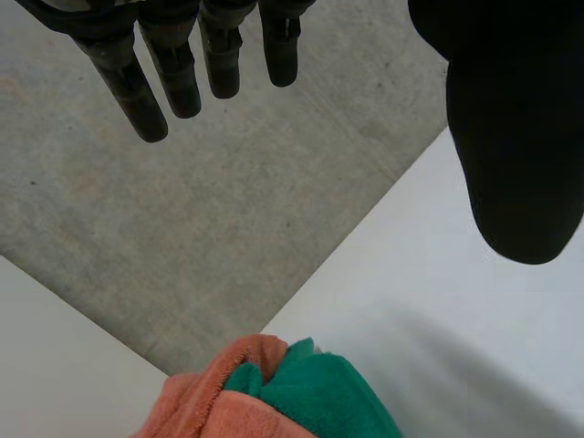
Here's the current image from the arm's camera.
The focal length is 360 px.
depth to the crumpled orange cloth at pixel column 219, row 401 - 0.301 meters
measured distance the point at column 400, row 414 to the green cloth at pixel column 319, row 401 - 0.070 meters
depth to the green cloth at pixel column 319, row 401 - 0.296 meters
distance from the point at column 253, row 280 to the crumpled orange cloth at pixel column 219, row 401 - 0.378 meters
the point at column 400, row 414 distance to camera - 0.300 meters
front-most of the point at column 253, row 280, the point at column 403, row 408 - the point at column 403, row 408
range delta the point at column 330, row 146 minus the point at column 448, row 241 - 0.245 meters
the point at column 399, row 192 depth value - 0.652 meters
